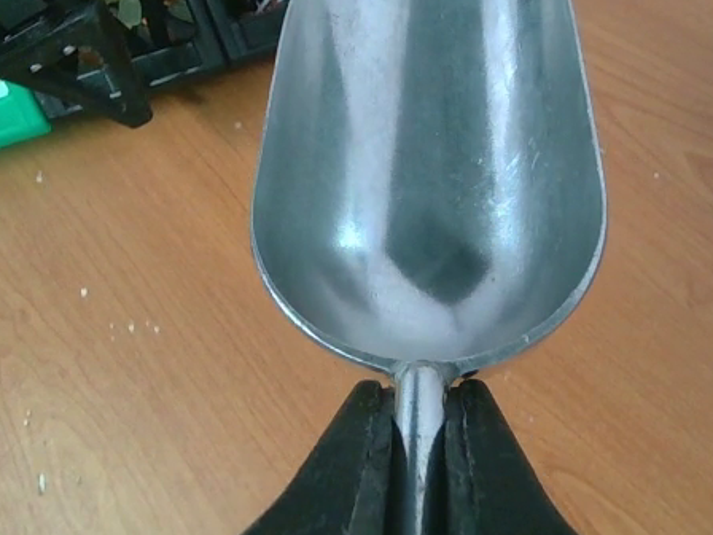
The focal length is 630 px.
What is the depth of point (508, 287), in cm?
10.4
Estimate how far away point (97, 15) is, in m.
0.31
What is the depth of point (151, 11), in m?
0.39
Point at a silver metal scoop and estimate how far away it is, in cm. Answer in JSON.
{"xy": [432, 195], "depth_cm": 11.6}
